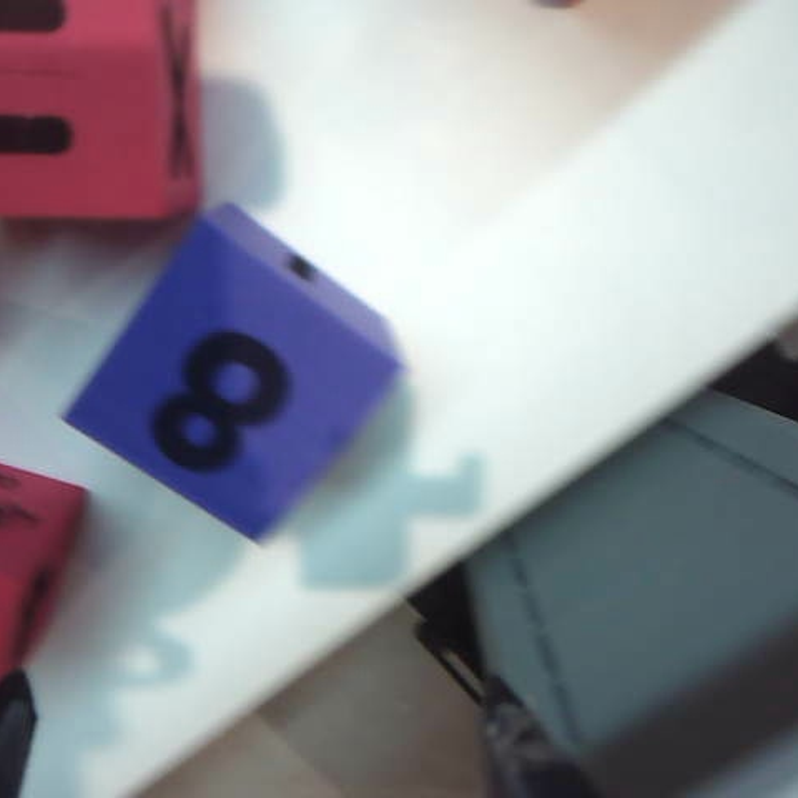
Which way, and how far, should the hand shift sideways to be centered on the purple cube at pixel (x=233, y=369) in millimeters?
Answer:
Estimate: 10 millimetres to the left.
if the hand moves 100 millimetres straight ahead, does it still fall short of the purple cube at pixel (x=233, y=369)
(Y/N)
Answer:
N
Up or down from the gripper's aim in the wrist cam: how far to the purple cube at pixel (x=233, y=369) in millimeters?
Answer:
Just 13 millimetres up.
